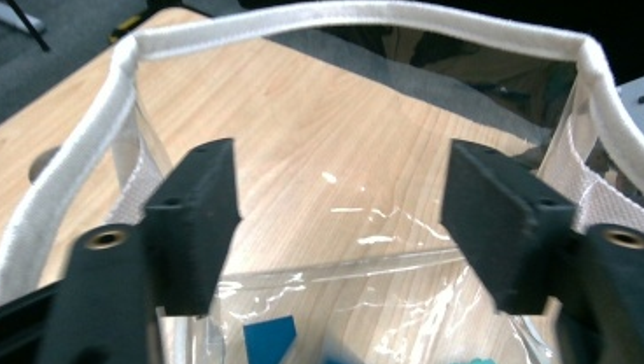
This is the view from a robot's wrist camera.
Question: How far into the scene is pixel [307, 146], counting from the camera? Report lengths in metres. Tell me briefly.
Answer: That's 0.361 meters.

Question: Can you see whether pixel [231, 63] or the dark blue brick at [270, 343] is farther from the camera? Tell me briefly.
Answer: Looks like pixel [231, 63].

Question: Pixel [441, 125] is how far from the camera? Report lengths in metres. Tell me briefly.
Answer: Roughly 0.389 meters from the viewpoint.

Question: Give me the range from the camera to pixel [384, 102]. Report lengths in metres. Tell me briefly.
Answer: Roughly 0.402 meters from the viewpoint.

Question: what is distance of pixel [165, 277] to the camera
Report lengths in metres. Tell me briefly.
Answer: It's about 0.077 meters away.

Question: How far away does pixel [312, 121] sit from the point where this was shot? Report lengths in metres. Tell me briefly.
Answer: Approximately 0.379 meters.

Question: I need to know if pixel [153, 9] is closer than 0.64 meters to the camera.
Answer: No.

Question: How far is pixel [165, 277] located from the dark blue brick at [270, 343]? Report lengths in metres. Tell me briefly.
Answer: About 0.171 meters, straight-line.

